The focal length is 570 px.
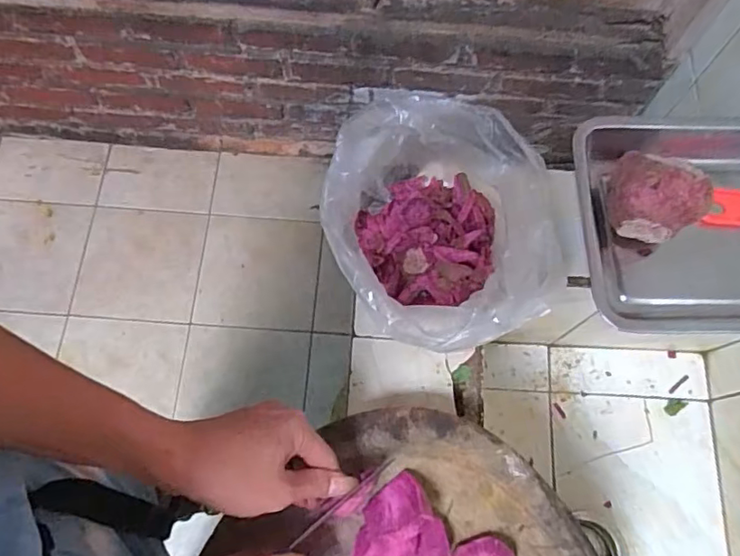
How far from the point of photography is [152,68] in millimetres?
1252

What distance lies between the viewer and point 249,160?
1519 millimetres

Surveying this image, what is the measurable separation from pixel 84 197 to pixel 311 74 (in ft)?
2.292

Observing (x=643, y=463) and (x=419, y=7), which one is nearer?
(x=643, y=463)

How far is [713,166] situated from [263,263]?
1025 millimetres

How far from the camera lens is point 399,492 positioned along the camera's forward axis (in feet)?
1.539

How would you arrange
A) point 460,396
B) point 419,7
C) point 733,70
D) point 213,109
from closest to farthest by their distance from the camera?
point 460,396 < point 733,70 < point 419,7 < point 213,109

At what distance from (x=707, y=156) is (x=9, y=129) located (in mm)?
1589

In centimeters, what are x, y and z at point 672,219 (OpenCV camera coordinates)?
(30.1, -5.8, 56.8)

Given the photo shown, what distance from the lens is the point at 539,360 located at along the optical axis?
863 mm

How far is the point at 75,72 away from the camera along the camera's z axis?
49.95 inches

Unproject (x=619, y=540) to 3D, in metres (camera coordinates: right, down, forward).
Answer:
(0.340, 0.357, 0.778)

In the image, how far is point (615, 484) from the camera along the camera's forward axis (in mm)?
804

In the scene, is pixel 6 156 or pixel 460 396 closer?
pixel 460 396

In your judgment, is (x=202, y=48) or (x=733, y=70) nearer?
(x=733, y=70)

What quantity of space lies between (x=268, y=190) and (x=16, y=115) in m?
0.650

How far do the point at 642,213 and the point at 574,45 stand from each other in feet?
2.226

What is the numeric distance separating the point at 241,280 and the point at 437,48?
707 millimetres

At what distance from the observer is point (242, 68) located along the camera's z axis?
123.1 cm

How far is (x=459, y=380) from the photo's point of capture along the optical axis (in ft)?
1.894

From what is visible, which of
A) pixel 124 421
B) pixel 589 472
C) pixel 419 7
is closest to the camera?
pixel 124 421

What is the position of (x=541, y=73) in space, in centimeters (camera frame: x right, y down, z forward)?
(35.7, -42.5, 118.7)

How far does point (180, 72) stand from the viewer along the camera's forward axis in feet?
4.135
